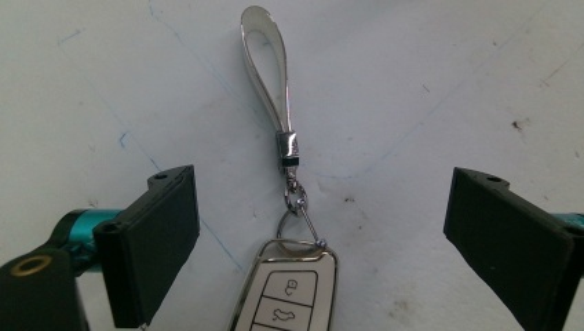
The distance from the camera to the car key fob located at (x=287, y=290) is 12.1 centimeters.
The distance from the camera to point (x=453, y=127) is 16.9 centimeters.
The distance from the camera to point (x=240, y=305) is 12.0 centimeters.
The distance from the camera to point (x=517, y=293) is 7.1 centimeters.
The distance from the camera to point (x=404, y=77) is 17.6 centimeters.
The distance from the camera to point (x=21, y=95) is 15.0 centimeters.
